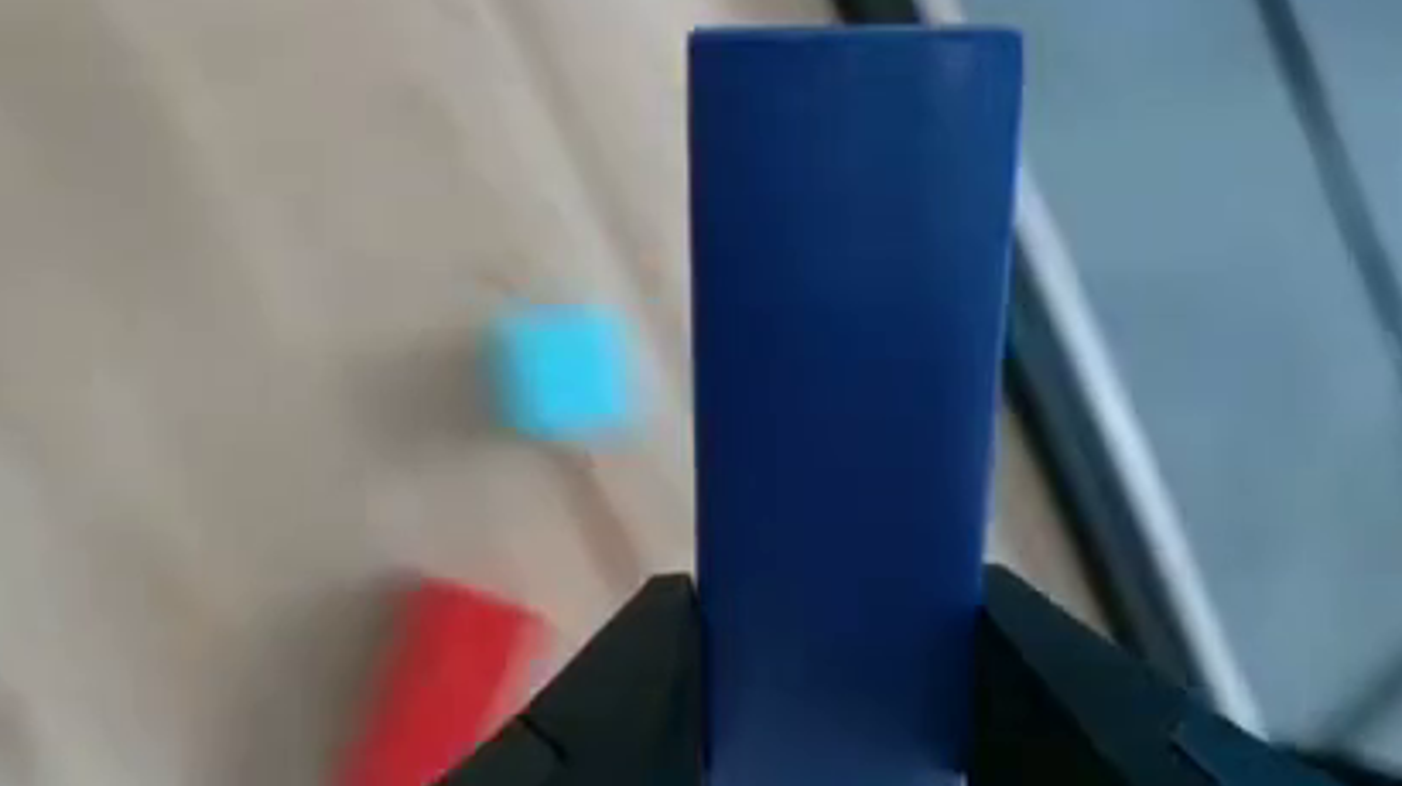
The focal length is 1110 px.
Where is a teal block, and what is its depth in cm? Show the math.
Location: (562, 343)
Endpoints: (555, 308), (569, 437)
Span in pixels = sqrt((569 - 555)^2 + (437 - 308)^2) = 130 px
Actual span ≈ 3.2 cm
Distance from the camera = focal length * actual span / span in pixels = 1110 * 3.2 / 130 = 27.3 cm
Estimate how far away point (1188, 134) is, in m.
1.602
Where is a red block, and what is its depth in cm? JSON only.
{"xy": [470, 637], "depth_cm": 25.9}
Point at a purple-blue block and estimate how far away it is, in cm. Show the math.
Location: (849, 121)
Endpoints: (695, 447), (989, 447)
Span in pixels = 989 - 695 = 294 px
Actual span ≈ 2.4 cm
Distance from the camera = focal length * actual span / span in pixels = 1110 * 2.4 / 294 = 9.1 cm
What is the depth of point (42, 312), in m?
0.254
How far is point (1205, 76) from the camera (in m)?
1.622
